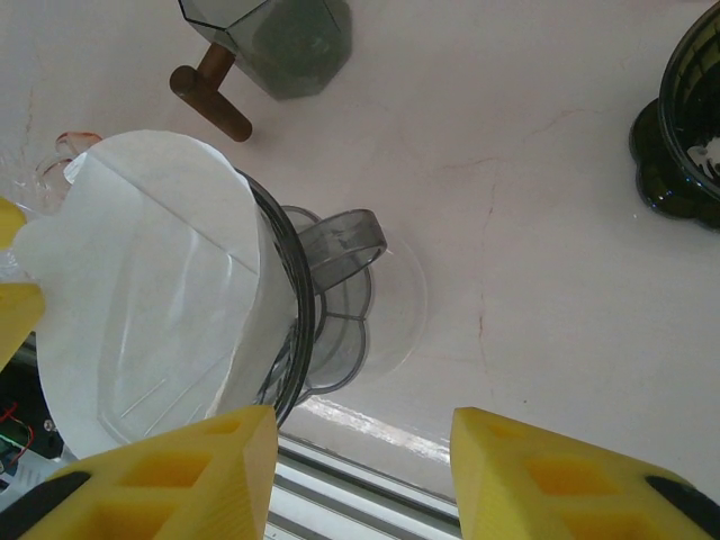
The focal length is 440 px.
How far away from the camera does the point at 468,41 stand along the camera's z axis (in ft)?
0.994

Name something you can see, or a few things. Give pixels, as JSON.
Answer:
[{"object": "clear grey dripper", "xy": [344, 242]}]

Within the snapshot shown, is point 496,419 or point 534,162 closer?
point 496,419

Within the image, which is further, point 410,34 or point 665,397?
point 410,34

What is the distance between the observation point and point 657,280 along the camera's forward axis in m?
0.260

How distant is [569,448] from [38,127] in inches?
21.21

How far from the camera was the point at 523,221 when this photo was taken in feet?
0.938

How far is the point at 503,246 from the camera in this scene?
28.9 centimetres

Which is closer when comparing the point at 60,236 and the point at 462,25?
the point at 60,236

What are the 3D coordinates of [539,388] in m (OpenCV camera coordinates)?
(0.115, 0.075, 0.278)

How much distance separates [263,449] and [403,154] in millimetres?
264

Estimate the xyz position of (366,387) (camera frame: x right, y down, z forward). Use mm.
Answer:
(6, 84, 315)

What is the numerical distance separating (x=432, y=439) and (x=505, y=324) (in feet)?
0.302

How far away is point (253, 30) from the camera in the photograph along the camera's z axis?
26.2 centimetres

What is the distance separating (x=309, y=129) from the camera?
339 millimetres

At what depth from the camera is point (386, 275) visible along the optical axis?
12.38 inches

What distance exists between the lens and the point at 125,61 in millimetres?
405

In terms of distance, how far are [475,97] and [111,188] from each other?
24.2 cm
